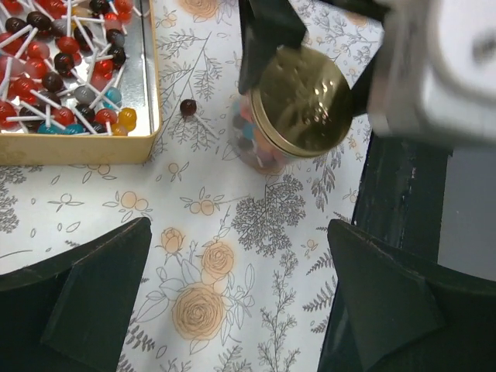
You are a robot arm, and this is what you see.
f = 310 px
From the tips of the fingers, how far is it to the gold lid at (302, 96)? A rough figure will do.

around 12 centimeters

